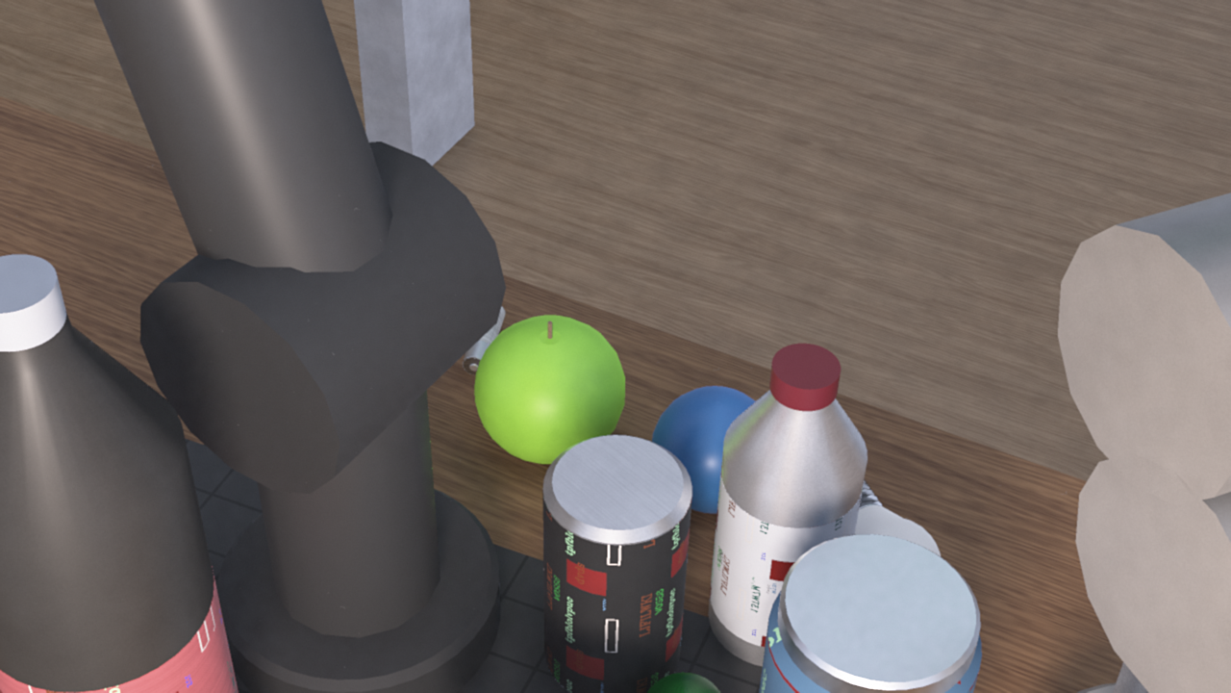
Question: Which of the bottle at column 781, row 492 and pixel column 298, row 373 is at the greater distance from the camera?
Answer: The more distant is the bottle at column 781, row 492.

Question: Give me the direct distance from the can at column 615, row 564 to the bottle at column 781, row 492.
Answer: roughly 80 millimetres

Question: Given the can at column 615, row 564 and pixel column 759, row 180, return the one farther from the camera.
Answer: It's pixel column 759, row 180.

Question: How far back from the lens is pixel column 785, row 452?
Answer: Close to 736 millimetres.

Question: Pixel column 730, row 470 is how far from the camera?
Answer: Estimated at 755 millimetres.

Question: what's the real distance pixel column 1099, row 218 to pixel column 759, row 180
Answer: Around 472 millimetres, point to point.

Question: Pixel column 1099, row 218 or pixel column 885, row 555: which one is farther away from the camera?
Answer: Pixel column 1099, row 218 sits farther back.

